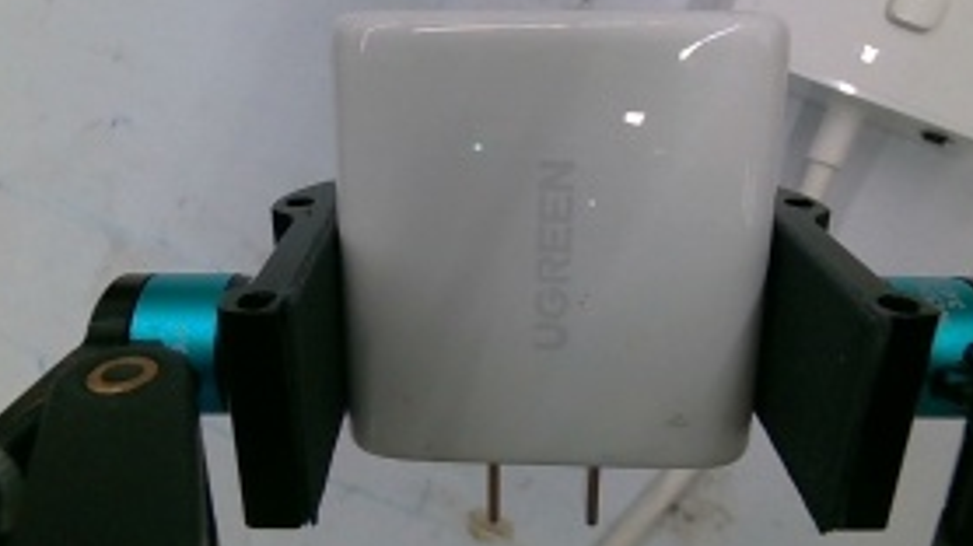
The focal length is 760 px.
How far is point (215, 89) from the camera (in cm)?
24.9
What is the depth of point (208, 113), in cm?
25.0
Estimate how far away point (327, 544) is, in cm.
26.1
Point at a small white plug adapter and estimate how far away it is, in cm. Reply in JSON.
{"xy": [561, 138], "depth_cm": 8.8}
